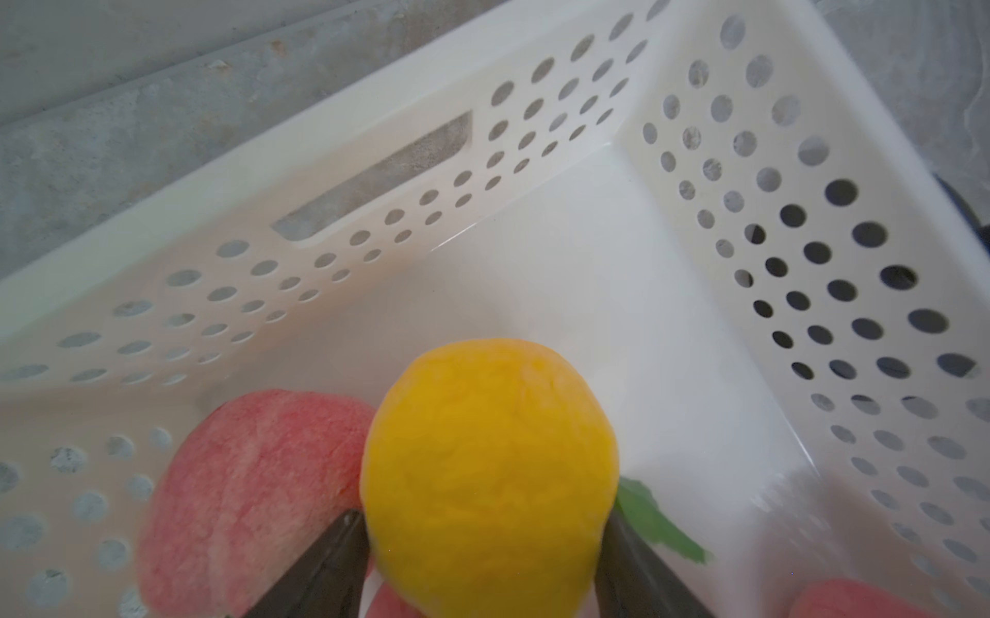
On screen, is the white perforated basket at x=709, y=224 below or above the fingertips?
above

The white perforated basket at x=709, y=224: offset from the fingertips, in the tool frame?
right: 9.4cm, up: 5.7cm, forward: 8.3cm

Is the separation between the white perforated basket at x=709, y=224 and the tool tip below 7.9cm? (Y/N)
N

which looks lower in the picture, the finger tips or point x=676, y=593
point x=676, y=593

